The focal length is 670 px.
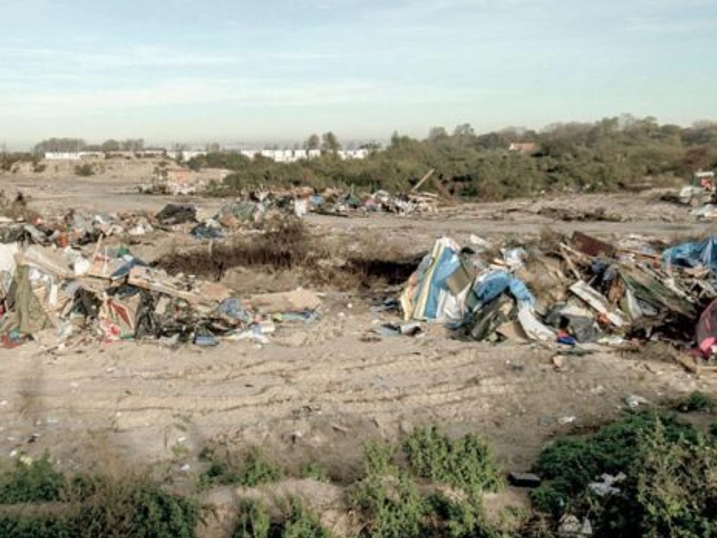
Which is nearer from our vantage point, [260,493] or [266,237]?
[260,493]

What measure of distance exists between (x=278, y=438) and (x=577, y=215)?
1683 cm

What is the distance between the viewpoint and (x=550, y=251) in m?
10.2

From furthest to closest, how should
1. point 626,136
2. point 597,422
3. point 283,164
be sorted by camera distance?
1. point 626,136
2. point 283,164
3. point 597,422

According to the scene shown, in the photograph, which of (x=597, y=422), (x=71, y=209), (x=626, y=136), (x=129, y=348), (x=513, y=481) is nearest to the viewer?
(x=513, y=481)

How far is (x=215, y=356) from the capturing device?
7.63 metres

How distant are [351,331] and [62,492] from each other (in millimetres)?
5221

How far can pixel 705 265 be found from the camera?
9.92 m

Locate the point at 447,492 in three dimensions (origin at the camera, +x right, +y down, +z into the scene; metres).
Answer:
(0.54, 1.37, 4.19)

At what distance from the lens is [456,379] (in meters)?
7.09

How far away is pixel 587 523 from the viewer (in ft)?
12.6

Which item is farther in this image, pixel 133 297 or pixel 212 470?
pixel 133 297

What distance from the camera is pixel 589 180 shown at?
30.0m

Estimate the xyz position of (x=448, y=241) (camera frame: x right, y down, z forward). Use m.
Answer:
(1.26, -0.38, 9.60)

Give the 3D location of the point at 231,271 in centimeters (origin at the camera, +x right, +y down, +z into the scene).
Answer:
(-220, 4, 1147)

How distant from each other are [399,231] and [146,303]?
1029 centimetres

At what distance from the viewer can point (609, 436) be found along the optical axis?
5144mm

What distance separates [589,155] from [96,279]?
3222 centimetres

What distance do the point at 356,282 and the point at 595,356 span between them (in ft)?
14.7

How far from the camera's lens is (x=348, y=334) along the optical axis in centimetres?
852

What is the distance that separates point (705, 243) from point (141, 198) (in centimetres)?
2147

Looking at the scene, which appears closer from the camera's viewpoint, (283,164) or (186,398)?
(186,398)

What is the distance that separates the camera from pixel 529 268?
9.41 metres
